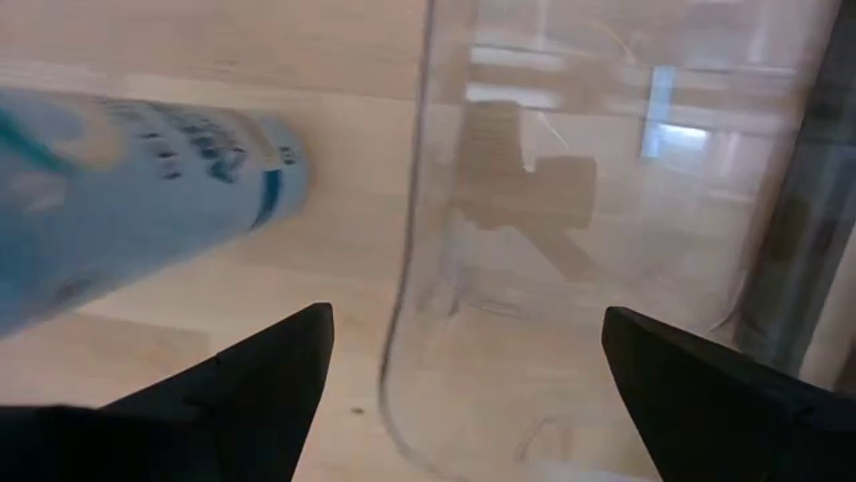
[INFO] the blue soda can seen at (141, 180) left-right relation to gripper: left
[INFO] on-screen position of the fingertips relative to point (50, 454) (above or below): above
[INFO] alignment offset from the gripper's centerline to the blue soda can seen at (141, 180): 8.3 cm left, 3.3 cm up
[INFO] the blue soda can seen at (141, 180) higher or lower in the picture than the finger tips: higher
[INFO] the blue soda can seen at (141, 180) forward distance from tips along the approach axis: 1.1 cm
